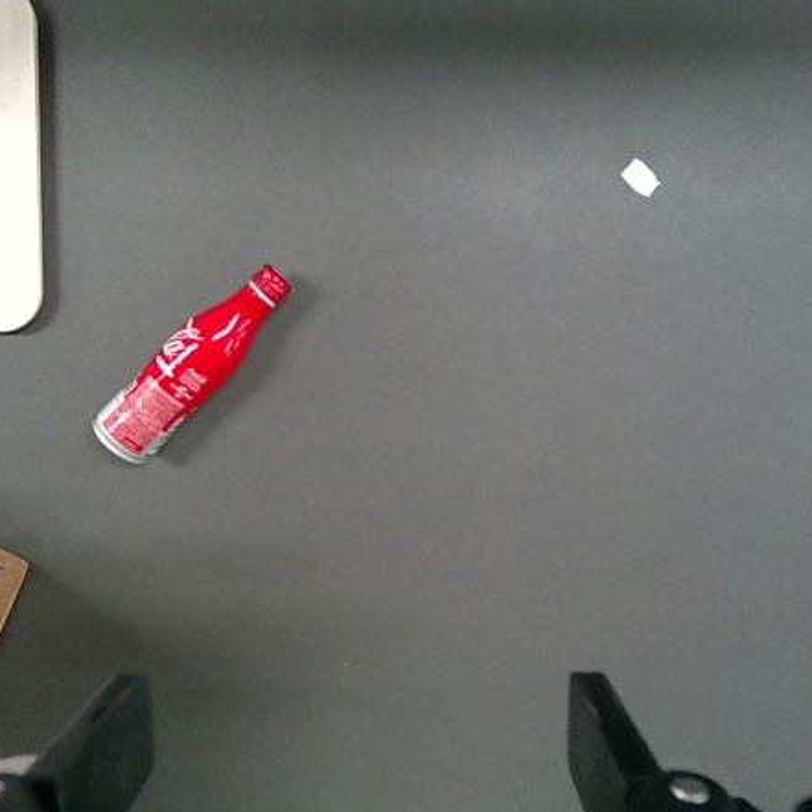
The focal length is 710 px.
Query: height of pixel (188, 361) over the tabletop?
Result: about 5.0 centimeters
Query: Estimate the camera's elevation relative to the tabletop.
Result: about 58.7 centimeters
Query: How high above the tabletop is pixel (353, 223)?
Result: about 0.0 centimeters
